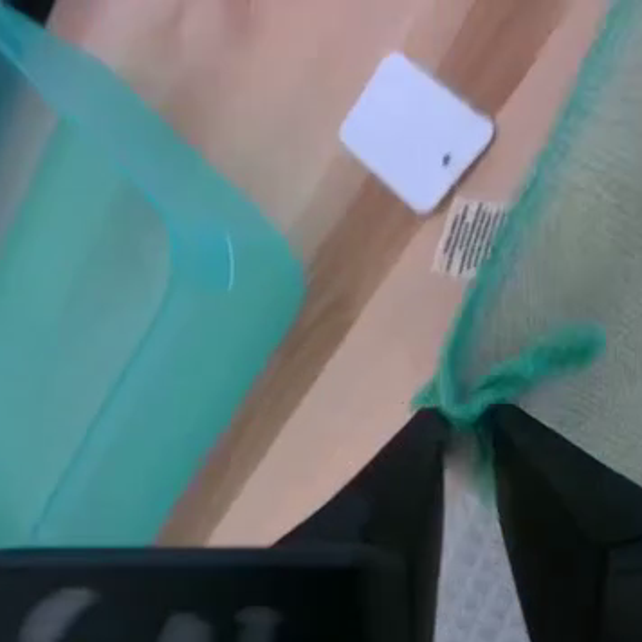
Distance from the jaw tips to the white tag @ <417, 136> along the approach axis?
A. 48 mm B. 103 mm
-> B
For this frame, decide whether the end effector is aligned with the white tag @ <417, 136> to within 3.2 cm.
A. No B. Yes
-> A
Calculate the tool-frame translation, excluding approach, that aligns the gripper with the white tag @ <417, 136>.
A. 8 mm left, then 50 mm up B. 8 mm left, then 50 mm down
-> A
